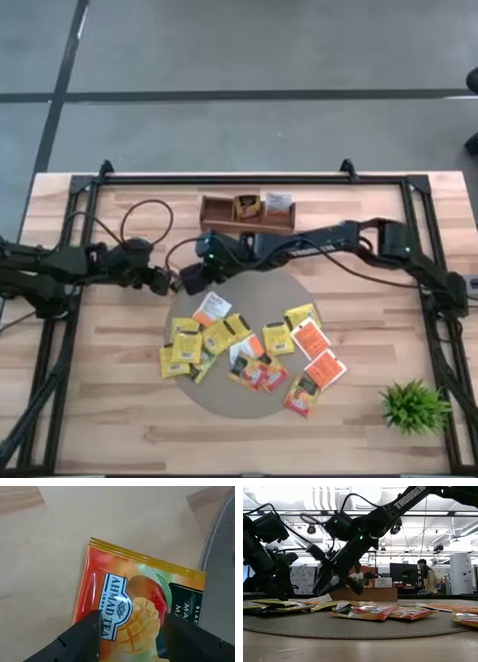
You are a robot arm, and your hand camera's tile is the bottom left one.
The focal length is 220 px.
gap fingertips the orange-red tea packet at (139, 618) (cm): 0.4
